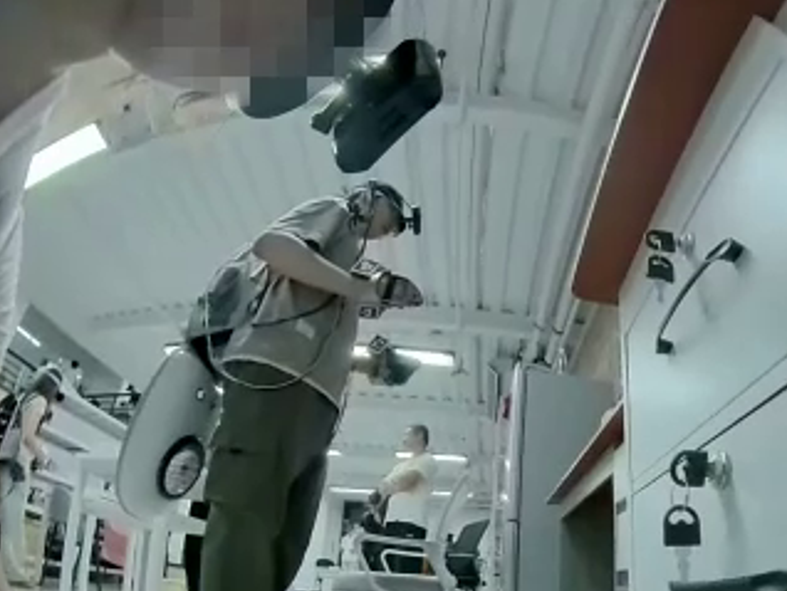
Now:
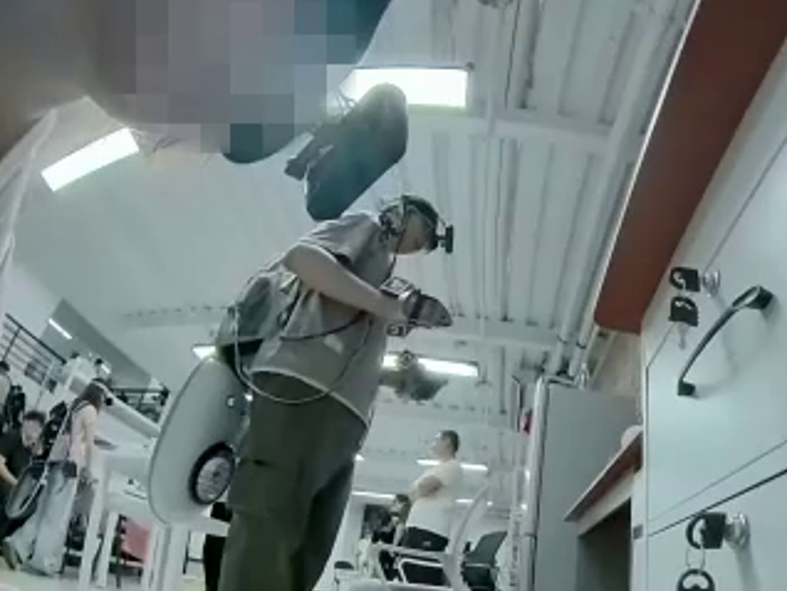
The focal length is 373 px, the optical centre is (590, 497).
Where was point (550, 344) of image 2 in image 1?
[527, 332]
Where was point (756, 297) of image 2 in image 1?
[728, 249]
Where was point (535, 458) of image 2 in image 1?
[515, 444]
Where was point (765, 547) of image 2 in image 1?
[747, 482]
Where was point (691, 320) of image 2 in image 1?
[668, 277]
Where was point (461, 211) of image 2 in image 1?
[434, 200]
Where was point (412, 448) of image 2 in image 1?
[389, 442]
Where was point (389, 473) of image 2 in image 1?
[367, 468]
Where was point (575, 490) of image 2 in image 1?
[556, 473]
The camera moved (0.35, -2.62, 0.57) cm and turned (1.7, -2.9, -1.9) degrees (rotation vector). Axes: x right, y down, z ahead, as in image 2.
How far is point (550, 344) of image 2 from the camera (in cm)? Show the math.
Match in image 1: (527, 332)
Lens distortion: too large to triangulate
Depth: about 341.5 cm
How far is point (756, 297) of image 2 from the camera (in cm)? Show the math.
Match in image 1: (728, 249)
Lens distortion: too large to triangulate
Depth: about 18.1 cm
